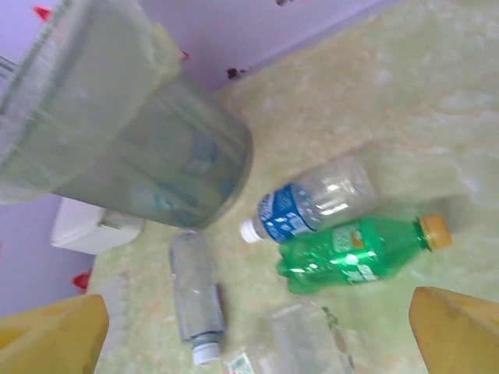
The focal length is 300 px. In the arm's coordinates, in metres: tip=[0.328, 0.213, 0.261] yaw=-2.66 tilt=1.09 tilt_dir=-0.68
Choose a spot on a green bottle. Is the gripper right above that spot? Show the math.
Green bottle: at (368, 248)
Going straight down, the gripper lands at: (431, 336)
Gap right in the picture ≈ -0.020 m
Gap up in the picture ≈ 0.068 m
Picture right, in the arm's axes = (cos(yaw), sin(yaw)) = (cos(-2.66), sin(-2.66)) = (-0.886, -0.463)
Picture up, in the arm's axes = (-sin(yaw), cos(yaw)) = (0.463, -0.886)
Move = gap right × picture right + gap up × picture up = -0.020 × (-0.886, -0.463) + 0.068 × (0.463, -0.886) = (0.049, -0.051) m
Target = tip + move = (0.328, 0.213) + (0.049, -0.051) = (0.377, 0.162) m
Distance to move = √(0.049² + (-0.051)²) = 0.071 m
Lined up (within 0.02 m)? 0.071 ≥ 0.02, so no
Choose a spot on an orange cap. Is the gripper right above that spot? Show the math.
Orange cap: at (433, 226)
Going straight down, the gripper lands at: (431, 336)
Gap right in the picture ≈ 0.033 m
Gap up in the picture ≈ 0.080 m
Picture right, in the arm's axes = (cos(yaw), sin(yaw)) = (cos(-2.66), sin(-2.66)) = (-0.886, -0.463)
Picture up, in the arm's axes = (-sin(yaw), cos(yaw)) = (0.463, -0.886)
Move = gap right × picture right + gap up × picture up = 0.033 × (-0.886, -0.463) + 0.080 × (0.463, -0.886) = (0.008, -0.086) m
Target = tip + move = (0.328, 0.213) + (0.008, -0.086) = (0.336, 0.127) m
Distance to move = √(0.008² + (-0.086)²) = 0.086 m
Lined up (within 0.02 m)? 0.086 ≥ 0.02, so no
